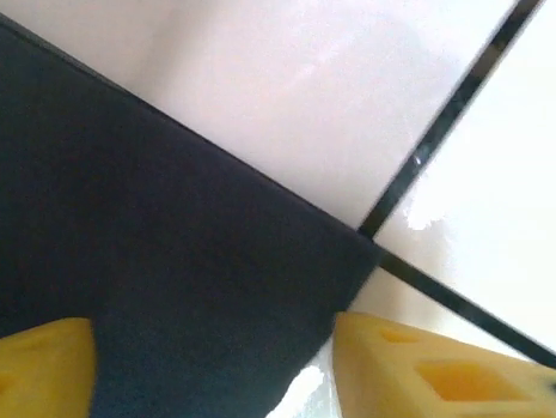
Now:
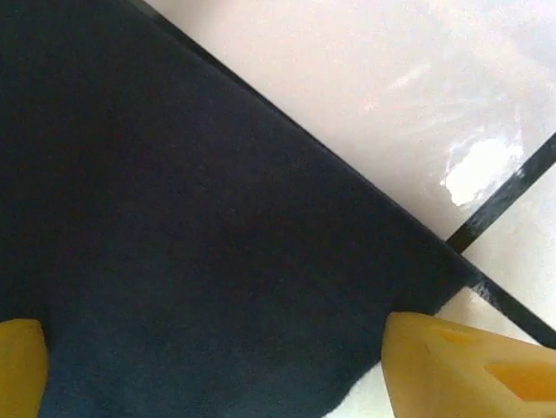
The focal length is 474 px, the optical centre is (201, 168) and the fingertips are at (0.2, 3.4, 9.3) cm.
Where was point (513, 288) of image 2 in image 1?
[418, 260]
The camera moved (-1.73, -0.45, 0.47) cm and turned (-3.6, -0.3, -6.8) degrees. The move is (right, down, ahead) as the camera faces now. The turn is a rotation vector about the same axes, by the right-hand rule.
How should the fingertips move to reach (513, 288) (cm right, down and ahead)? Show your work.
Match in image 1: (418, 260)
Lens distortion: small
Corrected for the turn = (418, 260) rotated by (3.6, 0.3, 6.8) degrees = (408, 255)
Parallax in x = 408 - 513 = -105 px
Pixels from centre = 408 - 201 = 207 px
Depth = (focal length × move right - pixels from centre × move ahead) / parallax = (474 × (-1.73) - 207 × 0.47) / (-105) = (-820.02 - 97.29) / (-105) = -917.31 / (-105) = 8.7 cm
Right of the camera = (x - centre x) × depth / focal length = (513 - 201) × 8.7 / 474 = 5.7 cm
Down from the camera = (y - centre y) × depth / focal length = (288 - 168) × 8.7 / 474 = 2.2 cm
From the fingertips = (right, down, depth) - fingertips = (5.7, 2.2, 8.7) - (0.2, 3.4, 9.3) = (5.5, -1.2, -0.6) cm
Would closing now pinch that exact spot? no
